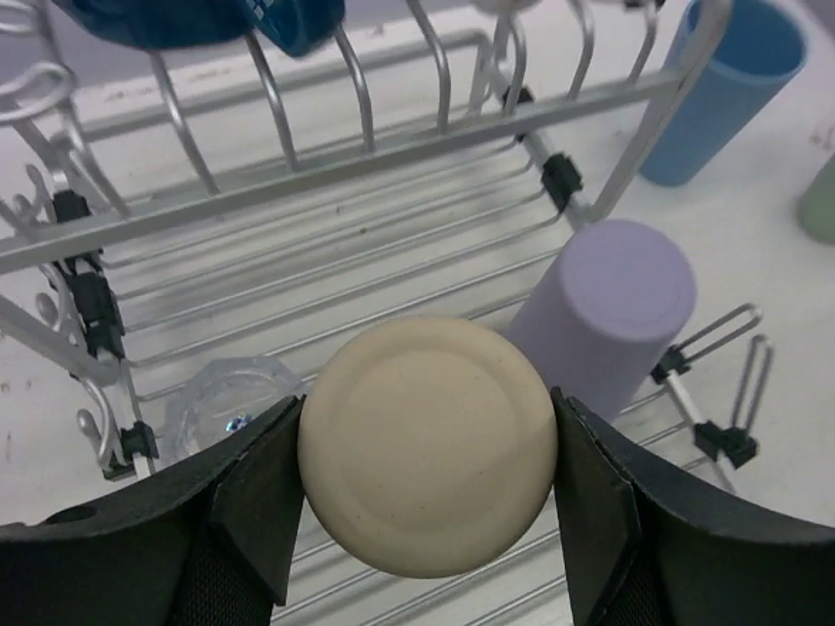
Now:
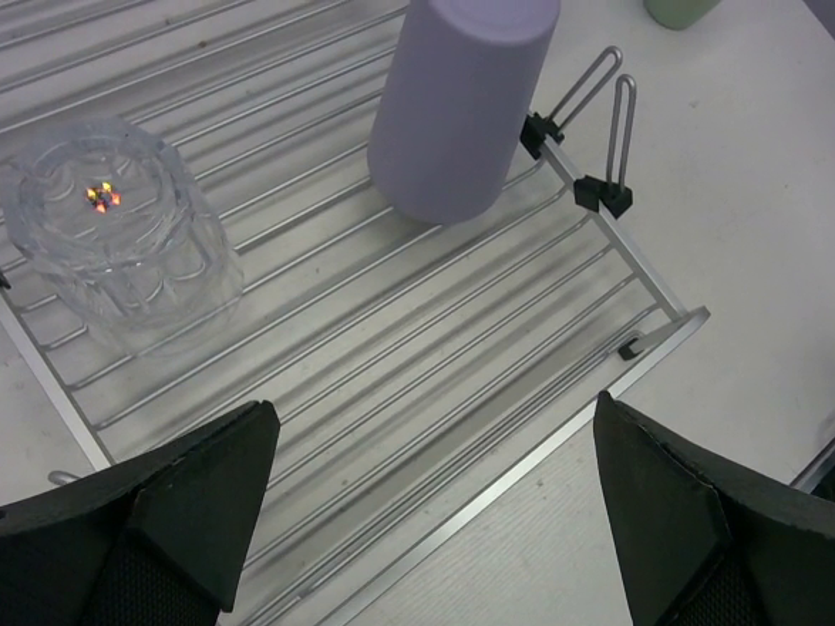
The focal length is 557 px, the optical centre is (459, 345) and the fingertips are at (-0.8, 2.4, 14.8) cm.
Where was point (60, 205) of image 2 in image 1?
[209, 425]
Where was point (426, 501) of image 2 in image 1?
out of view
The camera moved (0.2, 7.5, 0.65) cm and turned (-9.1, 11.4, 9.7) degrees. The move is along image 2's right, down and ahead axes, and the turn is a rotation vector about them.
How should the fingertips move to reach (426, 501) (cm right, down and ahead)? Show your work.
Match in image 1: out of view, so can't triangulate
Estimated depth ≈ 33.8 cm
Right of the camera = (x - centre x) · depth / focal length = (426 - 459) · 33.8 / 557 = -2.0 cm
Down from the camera = (y - centre y) · depth / focal length = (501 - 345) · 33.8 / 557 = 9.5 cm
From the fingertips = (right, down, depth) - fingertips = (-2.0, 9.5, 33.8) - (-0.8, 2.4, 14.8) = (-1.2, 7.1, 19.0) cm
Between the fingers? no
